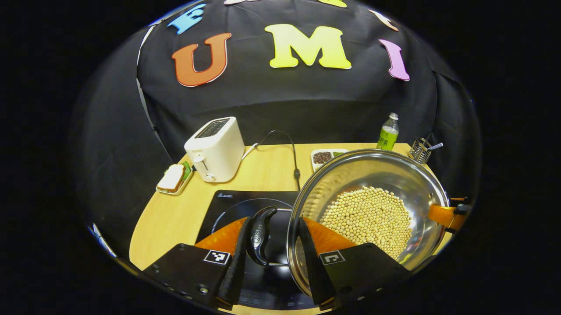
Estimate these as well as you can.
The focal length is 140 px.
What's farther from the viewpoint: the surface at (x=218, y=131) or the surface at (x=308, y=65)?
the surface at (x=308, y=65)
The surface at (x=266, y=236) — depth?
0.116 meters
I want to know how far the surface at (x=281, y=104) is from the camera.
0.528 meters
